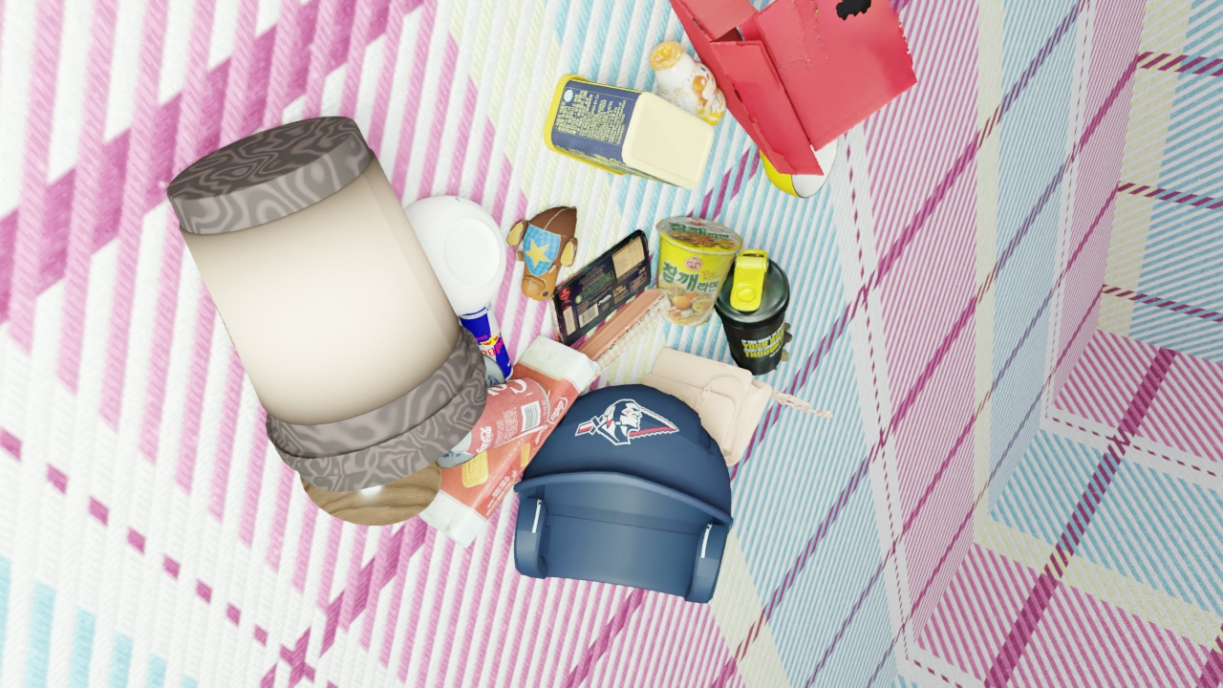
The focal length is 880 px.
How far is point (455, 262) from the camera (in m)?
0.72
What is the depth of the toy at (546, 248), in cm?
87.8
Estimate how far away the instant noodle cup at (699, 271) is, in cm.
102.9
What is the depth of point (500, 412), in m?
0.78
